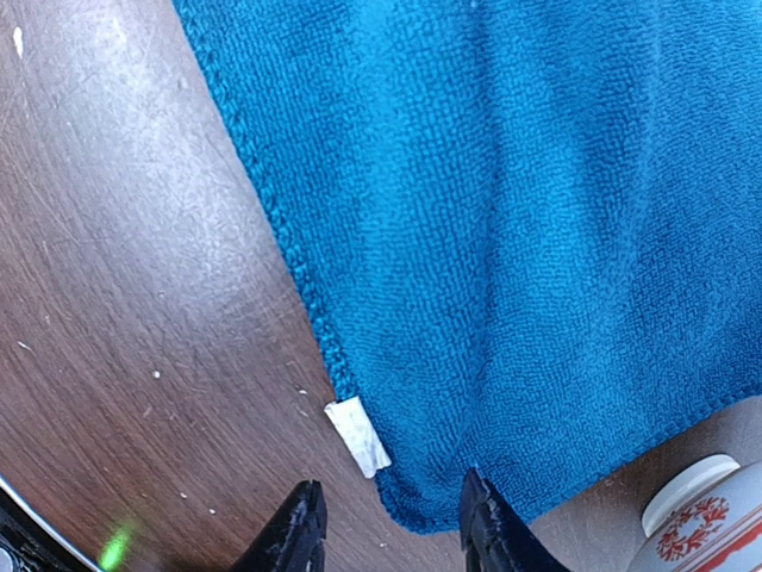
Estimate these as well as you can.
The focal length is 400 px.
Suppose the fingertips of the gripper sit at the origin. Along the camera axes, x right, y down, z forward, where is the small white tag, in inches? (-0.4, -0.9, 0.1)
